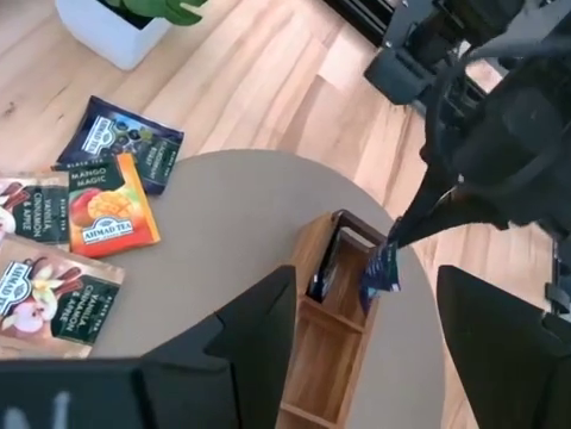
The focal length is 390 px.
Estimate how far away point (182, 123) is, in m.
0.35
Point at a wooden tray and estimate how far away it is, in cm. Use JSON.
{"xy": [334, 325], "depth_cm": 34.2}
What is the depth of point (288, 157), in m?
0.40
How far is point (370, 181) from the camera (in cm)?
45.4
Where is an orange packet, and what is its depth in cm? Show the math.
Pixel: (112, 224)
Endpoints: (97, 160), (117, 251)
Apparent span = √((117 - 97)² + (251 - 160)²) = 93 px
Physical span ≈ 7.4 cm
Depth = focal length × physical span / apparent span = 390 × 7.4 / 93 = 31.0 cm
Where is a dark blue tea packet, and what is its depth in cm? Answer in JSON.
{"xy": [114, 131], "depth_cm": 30.9}
